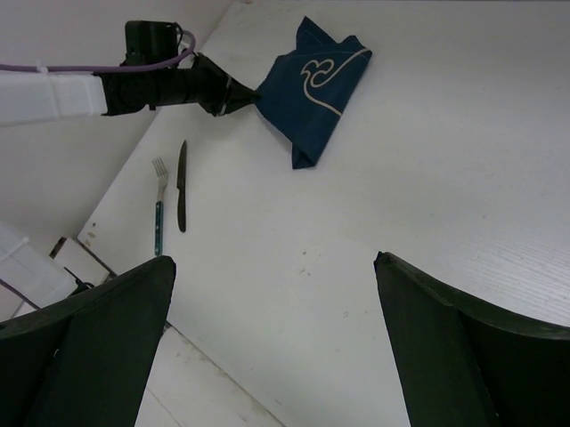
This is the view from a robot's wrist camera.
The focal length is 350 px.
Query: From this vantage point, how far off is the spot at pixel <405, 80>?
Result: 22 in or so.
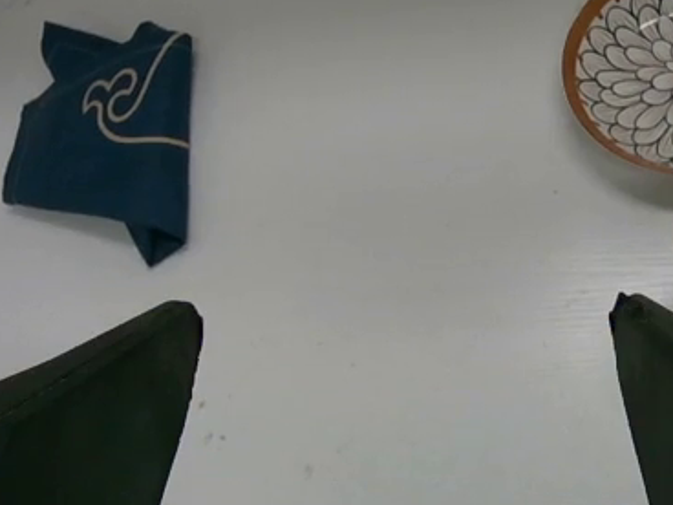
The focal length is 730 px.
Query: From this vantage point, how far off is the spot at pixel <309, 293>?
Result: 23 in or so.
